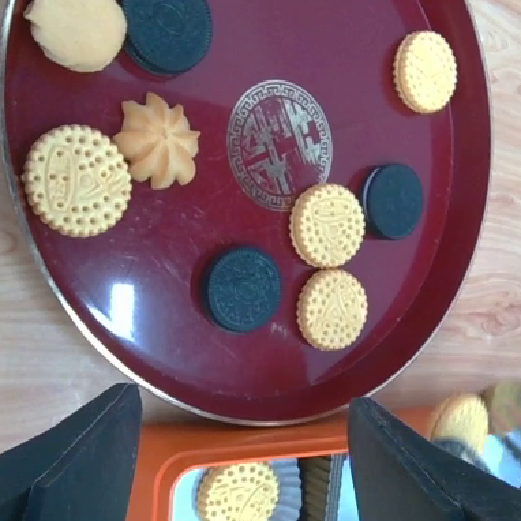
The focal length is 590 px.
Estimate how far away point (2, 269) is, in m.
0.262
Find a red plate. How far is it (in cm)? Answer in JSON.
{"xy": [319, 124], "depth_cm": 33.6}
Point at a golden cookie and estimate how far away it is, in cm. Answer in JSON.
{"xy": [78, 184], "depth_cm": 26.0}
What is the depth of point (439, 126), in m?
0.386
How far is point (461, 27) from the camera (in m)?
0.361
